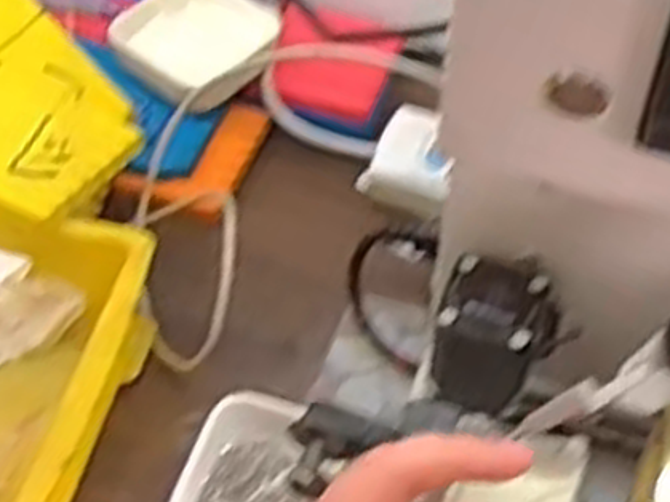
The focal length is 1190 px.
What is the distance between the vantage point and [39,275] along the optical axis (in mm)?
592

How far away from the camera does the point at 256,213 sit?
677mm

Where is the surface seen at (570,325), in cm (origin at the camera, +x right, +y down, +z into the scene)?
(10.6, 3.3, 54.5)

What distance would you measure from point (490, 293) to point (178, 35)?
1.020 feet

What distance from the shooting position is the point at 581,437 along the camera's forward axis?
52.3 centimetres

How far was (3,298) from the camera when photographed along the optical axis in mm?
583

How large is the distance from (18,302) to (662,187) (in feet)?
1.08

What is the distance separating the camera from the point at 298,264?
64.2 centimetres

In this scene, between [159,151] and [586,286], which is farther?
[159,151]

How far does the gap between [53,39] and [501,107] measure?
34.8 centimetres

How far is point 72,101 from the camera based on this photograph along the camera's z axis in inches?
25.18

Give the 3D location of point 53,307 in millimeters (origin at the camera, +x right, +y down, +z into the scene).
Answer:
(-144, 29, 602)

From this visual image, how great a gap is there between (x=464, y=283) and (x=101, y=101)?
0.835 feet

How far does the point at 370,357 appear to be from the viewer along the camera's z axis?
0.62 m

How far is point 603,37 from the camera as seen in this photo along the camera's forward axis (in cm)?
38.1

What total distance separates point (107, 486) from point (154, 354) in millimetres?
71

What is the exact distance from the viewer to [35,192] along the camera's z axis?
0.57m

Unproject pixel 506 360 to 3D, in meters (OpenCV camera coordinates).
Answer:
(0.070, 0.045, 0.497)

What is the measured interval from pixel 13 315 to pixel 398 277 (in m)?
0.20
